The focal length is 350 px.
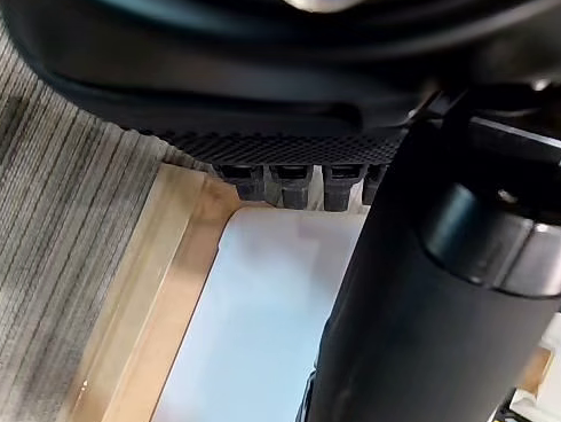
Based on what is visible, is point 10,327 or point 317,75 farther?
point 10,327

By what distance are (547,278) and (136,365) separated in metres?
0.538

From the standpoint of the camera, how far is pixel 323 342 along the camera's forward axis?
97 mm

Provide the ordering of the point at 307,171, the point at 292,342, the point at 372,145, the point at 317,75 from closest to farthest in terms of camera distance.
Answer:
the point at 317,75, the point at 372,145, the point at 307,171, the point at 292,342

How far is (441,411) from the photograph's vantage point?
0.074 meters

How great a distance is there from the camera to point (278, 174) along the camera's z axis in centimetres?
13.0

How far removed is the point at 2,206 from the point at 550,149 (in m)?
0.597

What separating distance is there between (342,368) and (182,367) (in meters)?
0.465

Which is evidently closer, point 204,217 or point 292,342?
point 292,342

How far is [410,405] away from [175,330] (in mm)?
480

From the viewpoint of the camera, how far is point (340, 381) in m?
0.088

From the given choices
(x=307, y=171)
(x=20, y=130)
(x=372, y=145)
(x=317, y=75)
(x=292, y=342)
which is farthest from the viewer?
(x=20, y=130)

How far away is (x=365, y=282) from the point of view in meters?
0.078

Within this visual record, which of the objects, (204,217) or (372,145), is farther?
(204,217)

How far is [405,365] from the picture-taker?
0.073 m

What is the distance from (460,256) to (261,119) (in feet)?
0.146

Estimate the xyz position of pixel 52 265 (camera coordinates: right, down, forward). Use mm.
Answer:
(-323, 79, 531)

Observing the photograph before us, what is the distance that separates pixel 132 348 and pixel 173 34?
1.816ft

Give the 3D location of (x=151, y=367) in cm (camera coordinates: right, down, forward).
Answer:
(-17.8, 21.8, 49.5)

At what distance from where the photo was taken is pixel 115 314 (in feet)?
1.841

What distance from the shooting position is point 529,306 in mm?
61

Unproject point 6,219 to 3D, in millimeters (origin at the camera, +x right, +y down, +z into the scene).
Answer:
(-357, 13, 499)

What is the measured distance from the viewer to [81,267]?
0.549 meters
